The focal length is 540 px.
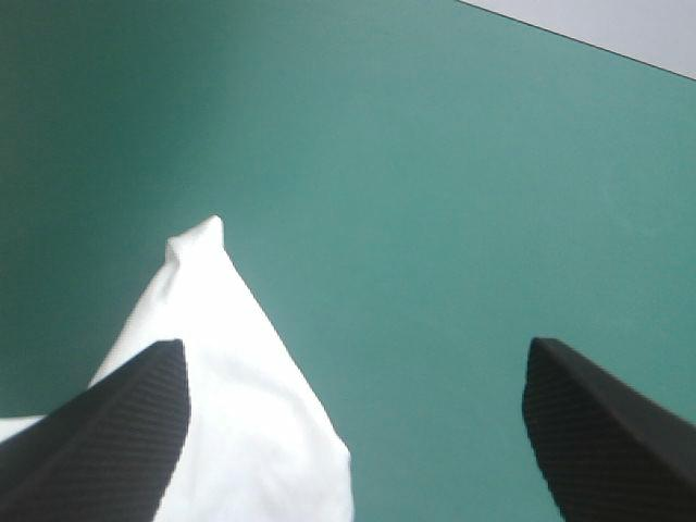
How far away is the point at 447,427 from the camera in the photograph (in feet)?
0.97

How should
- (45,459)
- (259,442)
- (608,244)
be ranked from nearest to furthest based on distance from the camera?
(45,459) → (259,442) → (608,244)

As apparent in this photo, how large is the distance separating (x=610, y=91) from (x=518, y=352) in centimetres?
23.1

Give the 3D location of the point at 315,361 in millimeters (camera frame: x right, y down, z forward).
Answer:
(-17, 68, 291)

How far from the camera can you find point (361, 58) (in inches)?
14.52

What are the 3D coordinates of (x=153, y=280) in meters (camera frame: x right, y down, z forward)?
(-0.102, 0.023, 0.284)

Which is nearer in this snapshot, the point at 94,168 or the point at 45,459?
the point at 45,459

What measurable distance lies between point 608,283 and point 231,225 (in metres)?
0.25

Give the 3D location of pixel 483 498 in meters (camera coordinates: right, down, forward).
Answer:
(0.073, 0.140, 0.288)

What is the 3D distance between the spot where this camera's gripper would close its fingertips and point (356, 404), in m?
0.18

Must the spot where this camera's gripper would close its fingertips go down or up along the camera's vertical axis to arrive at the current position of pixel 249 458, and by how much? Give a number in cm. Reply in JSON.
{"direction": "down", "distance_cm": 7.7}

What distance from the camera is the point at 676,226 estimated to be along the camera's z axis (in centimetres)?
39.2

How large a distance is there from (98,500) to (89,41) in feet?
1.03

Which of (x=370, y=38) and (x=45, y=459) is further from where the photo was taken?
(x=370, y=38)

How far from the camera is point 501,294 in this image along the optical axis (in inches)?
13.17

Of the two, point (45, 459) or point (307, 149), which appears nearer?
point (45, 459)

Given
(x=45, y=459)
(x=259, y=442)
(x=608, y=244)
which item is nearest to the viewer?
(x=45, y=459)

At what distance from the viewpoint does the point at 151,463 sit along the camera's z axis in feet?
0.34

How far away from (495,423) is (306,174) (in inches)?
7.15

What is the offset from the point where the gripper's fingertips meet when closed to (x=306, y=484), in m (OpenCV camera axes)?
(-0.022, 0.091, 0.145)

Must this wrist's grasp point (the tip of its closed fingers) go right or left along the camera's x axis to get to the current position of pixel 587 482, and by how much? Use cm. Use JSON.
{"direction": "right", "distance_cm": 4.1}

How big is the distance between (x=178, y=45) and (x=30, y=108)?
0.09 metres

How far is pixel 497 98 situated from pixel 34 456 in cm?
37.0

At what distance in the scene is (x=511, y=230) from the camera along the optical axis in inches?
13.90

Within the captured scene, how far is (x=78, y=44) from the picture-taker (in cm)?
32.6

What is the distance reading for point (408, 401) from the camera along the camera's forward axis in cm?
29.6

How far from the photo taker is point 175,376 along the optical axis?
0.11 m
